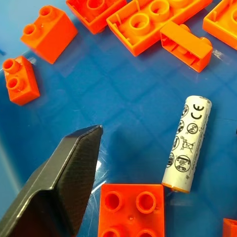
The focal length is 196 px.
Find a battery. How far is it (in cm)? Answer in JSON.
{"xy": [187, 144], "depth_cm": 9.7}
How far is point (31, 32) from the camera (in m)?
0.128
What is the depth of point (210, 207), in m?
0.096
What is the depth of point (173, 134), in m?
0.112
